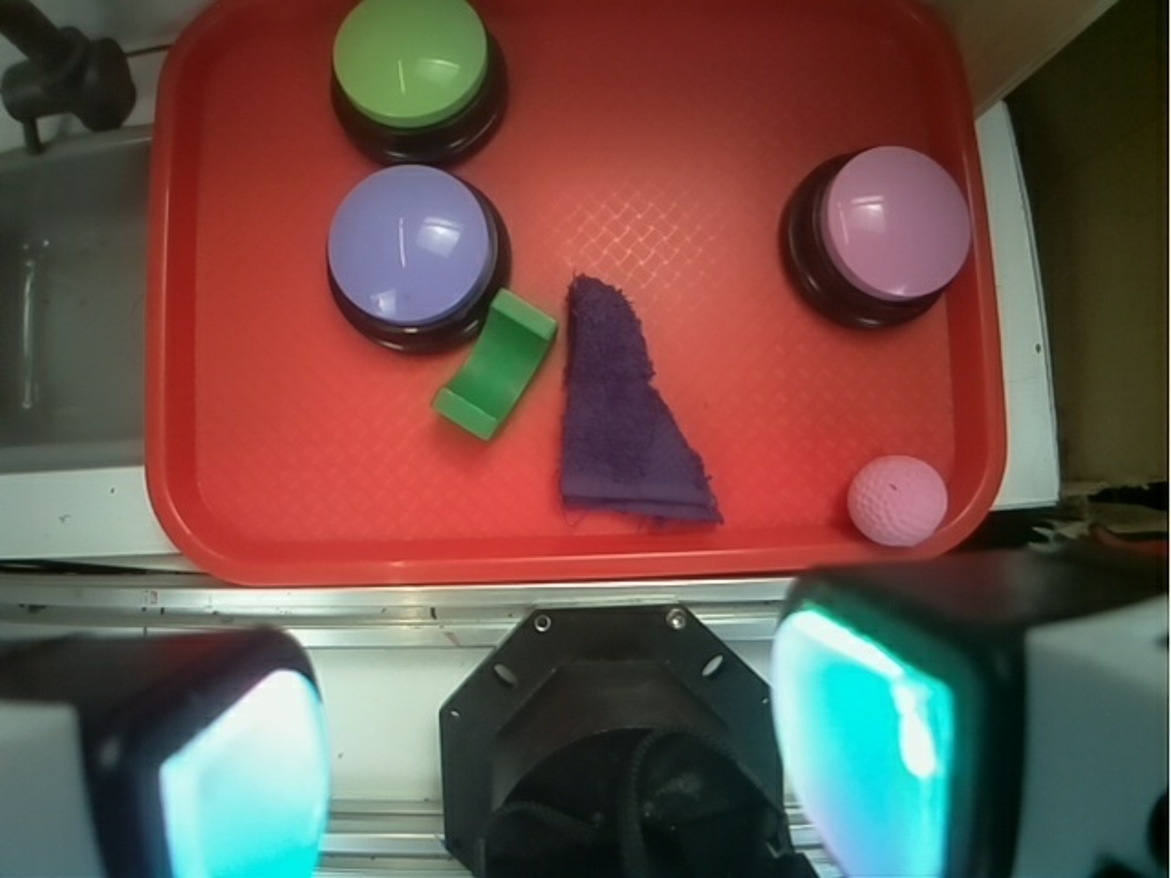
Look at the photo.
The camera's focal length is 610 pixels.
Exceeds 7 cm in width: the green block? No.
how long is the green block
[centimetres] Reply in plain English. The longest side of the green block is approximately 6.1 cm.
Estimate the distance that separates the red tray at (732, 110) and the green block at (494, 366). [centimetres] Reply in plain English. The red tray and the green block sit about 17.8 cm from each other.
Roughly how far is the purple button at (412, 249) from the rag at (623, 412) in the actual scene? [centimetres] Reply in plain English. The actual distance between the purple button and the rag is close to 11.7 cm.
